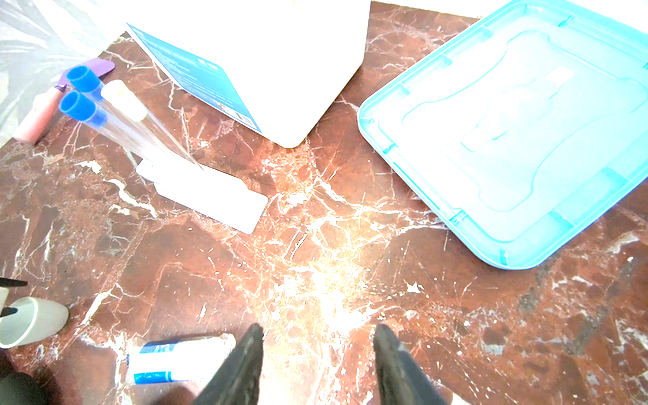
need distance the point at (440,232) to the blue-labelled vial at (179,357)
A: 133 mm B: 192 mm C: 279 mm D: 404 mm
C
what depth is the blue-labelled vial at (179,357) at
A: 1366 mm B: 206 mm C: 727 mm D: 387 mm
B
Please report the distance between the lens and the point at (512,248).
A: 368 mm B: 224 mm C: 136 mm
B
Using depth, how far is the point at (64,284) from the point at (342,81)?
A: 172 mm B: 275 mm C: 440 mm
C
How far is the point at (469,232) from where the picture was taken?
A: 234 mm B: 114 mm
A
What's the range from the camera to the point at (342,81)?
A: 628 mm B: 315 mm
B
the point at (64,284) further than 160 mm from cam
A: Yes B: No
A
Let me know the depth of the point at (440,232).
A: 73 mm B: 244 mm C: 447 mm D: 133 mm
B
